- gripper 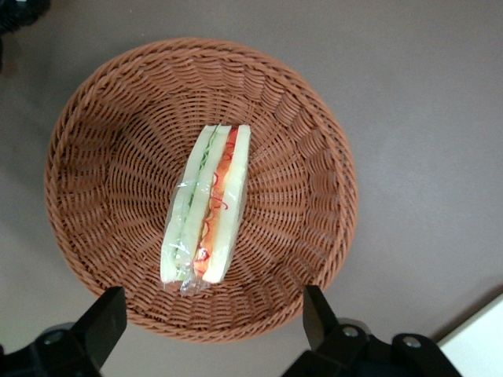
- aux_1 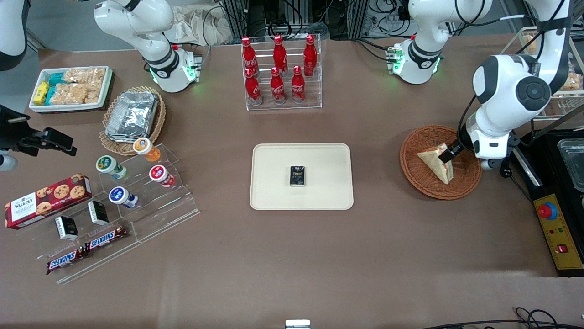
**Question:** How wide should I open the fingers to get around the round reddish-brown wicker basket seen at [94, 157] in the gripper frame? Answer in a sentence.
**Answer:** Edge to edge, the round reddish-brown wicker basket seen at [94, 157] in the gripper frame spans 11.4 inches.

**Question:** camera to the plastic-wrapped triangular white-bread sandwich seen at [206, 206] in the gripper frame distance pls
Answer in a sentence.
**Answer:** The z-distance from the camera to the plastic-wrapped triangular white-bread sandwich seen at [206, 206] in the gripper frame is 9.1 inches.

